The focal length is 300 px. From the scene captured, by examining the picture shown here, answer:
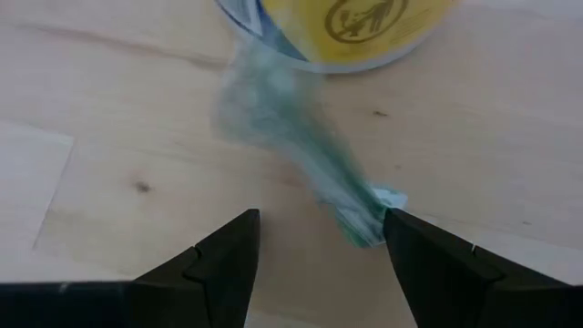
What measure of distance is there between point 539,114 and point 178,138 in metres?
0.147

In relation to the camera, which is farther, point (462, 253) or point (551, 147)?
point (551, 147)

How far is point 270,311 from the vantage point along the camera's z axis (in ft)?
0.345

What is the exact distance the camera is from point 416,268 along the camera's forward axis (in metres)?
0.083

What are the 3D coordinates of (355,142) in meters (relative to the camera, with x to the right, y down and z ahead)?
(0.024, -0.010, 0.117)

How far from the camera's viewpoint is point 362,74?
12.2 cm

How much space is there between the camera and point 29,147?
11.6cm

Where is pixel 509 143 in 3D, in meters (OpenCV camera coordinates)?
(0.087, -0.009, 0.117)

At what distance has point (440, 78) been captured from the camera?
122 mm

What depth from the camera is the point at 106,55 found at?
0.404ft

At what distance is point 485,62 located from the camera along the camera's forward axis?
12.4 cm

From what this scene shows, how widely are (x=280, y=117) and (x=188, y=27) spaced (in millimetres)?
57

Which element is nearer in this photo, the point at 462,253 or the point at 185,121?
the point at 462,253

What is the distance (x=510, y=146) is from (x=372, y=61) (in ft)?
0.216

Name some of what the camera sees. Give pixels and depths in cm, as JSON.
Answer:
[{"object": "pale green strip", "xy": [301, 155], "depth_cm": 11.5}]

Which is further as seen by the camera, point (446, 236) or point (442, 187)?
point (442, 187)

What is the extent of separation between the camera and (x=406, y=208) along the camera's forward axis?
11.2 centimetres

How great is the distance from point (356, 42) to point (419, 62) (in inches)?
1.76
